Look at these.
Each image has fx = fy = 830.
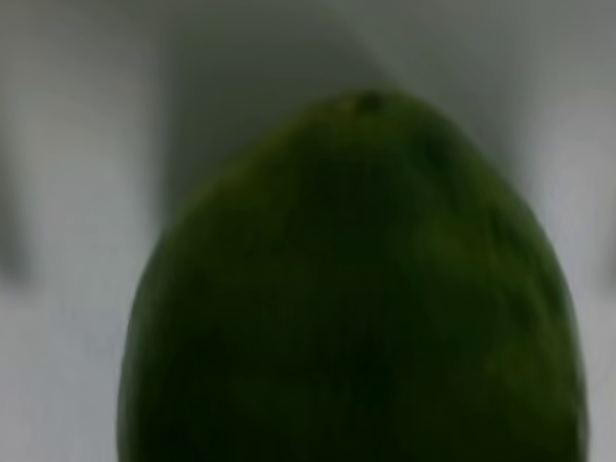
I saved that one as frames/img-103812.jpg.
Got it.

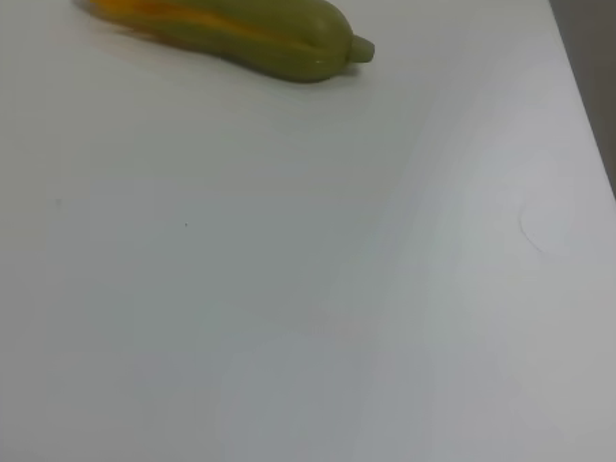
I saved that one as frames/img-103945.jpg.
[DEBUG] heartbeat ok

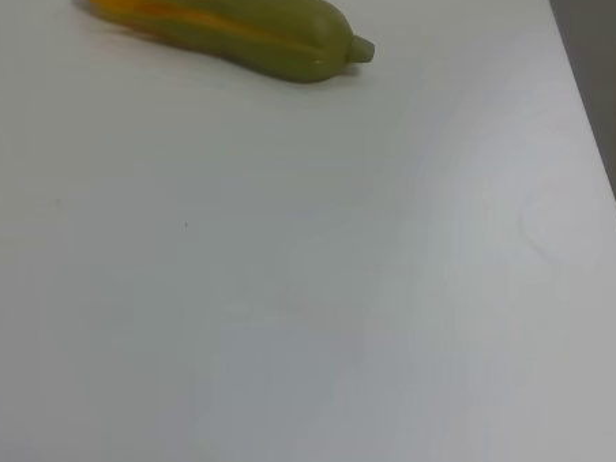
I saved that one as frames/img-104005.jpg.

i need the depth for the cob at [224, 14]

0.521 meters

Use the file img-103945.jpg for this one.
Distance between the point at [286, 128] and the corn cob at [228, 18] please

0.084 meters

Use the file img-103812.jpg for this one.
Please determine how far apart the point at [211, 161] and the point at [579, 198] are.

0.051 meters

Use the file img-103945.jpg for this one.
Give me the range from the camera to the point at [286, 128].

0.498 meters

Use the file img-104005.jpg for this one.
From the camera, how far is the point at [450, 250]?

0.439 meters

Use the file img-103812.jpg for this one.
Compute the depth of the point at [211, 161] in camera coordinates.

0.112 meters

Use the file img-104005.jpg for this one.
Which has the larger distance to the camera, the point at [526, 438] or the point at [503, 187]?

The point at [503, 187]

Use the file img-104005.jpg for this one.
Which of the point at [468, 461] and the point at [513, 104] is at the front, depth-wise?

The point at [468, 461]

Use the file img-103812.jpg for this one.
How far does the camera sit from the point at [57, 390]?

0.124 meters

